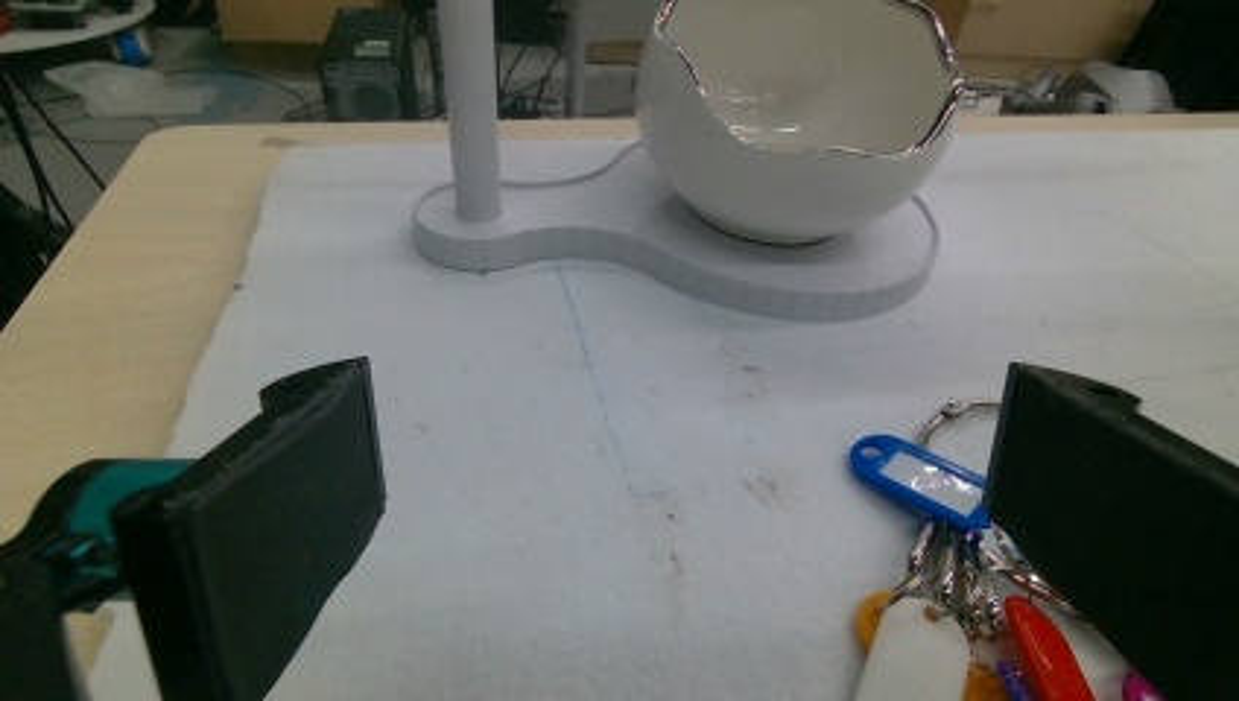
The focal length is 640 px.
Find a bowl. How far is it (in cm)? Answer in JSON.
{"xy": [799, 92], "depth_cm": 31.5}
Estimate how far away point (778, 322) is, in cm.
26.5
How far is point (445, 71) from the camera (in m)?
0.24
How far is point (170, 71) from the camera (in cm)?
203.0
